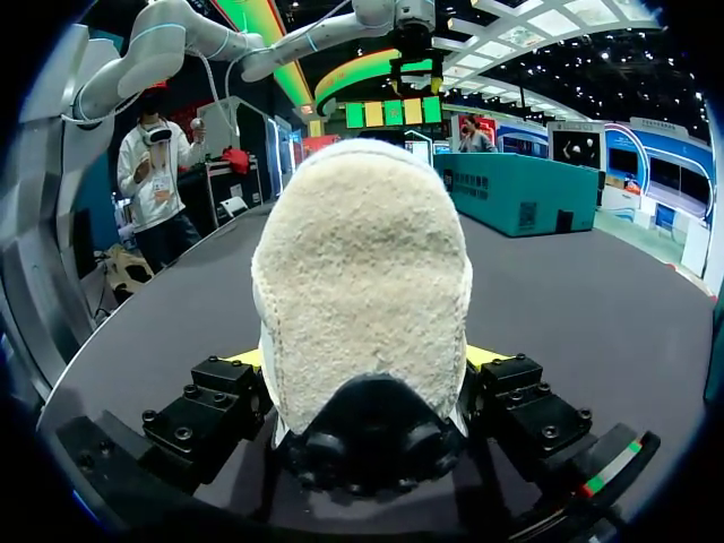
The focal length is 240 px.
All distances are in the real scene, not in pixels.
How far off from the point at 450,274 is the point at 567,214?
1.559 feet

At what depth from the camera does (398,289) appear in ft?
0.207

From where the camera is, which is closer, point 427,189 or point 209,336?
point 427,189

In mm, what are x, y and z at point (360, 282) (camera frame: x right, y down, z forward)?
(-1, 6, 64)

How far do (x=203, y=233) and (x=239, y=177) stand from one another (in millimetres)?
704

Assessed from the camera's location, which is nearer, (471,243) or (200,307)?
(200,307)

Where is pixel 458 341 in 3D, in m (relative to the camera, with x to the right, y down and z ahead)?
(0.028, 0.024, 0.065)

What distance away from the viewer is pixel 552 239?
0.333 meters

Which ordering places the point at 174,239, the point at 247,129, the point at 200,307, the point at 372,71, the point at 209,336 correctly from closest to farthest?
the point at 209,336 → the point at 200,307 → the point at 174,239 → the point at 247,129 → the point at 372,71

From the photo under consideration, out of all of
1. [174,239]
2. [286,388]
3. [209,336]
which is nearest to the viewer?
[286,388]

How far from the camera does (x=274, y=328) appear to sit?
0.064 m

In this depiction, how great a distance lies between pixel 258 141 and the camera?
456.6 cm

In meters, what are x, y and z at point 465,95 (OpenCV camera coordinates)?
(2.969, -4.870, 5.362)

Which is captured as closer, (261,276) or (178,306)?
(261,276)

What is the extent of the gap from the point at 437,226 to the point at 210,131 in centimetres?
549.1

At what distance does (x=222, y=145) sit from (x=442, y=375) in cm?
532.7

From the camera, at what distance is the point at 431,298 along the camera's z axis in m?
0.064

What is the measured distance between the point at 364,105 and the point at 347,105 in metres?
0.482

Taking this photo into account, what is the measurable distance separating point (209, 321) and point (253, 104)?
19.587ft

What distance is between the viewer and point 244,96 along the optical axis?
3.902 meters

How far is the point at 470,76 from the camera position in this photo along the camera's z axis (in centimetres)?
474.1

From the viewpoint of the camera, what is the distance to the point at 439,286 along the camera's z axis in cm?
6.5

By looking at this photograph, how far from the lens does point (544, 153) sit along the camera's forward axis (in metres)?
4.406
